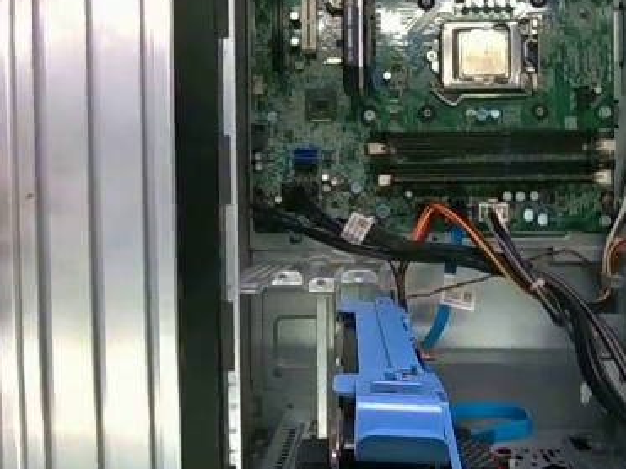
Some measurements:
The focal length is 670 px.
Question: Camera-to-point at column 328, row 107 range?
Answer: 45.7 cm

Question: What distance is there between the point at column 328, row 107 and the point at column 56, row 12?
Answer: 21.6 cm

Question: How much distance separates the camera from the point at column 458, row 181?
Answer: 44.6 cm

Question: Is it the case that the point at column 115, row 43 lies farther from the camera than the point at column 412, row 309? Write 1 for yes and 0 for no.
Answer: 1

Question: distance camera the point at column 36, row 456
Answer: 50.8 cm

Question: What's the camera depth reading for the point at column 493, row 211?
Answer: 42.5 cm

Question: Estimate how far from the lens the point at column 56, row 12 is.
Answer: 49.3 cm

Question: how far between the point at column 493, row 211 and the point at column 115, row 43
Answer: 29.6 cm

